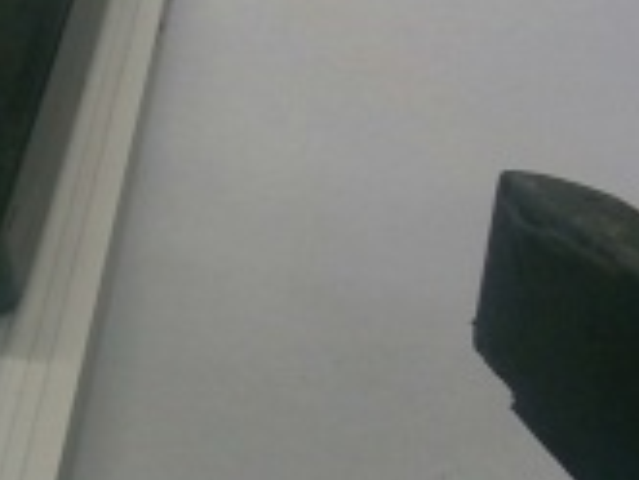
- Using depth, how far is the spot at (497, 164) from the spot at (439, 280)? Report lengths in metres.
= 0.041
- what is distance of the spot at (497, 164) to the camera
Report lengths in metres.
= 0.224
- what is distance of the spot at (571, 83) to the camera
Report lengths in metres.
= 0.245
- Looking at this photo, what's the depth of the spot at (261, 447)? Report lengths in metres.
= 0.169
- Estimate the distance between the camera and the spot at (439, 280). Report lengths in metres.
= 0.200
